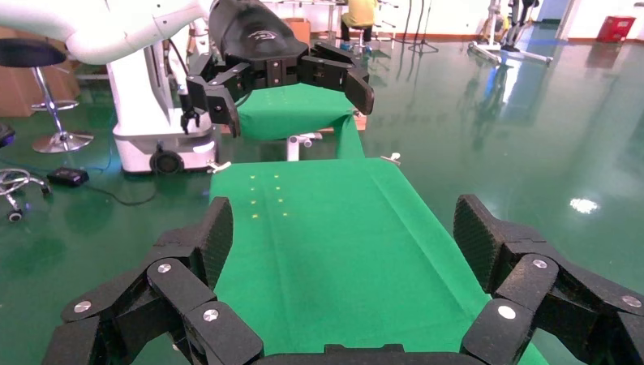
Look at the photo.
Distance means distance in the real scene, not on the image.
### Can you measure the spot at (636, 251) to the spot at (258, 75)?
1759 mm

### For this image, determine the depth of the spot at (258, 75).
293 mm

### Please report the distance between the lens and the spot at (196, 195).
1598 mm

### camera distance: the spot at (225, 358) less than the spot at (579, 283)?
yep

